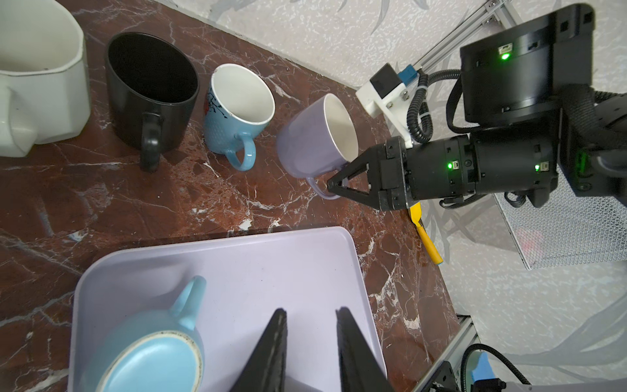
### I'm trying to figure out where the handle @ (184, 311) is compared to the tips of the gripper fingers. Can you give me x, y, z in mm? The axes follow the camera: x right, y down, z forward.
(-103, 37, 84)

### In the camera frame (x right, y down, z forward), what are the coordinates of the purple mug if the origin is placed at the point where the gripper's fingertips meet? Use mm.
(6, -111, 166)

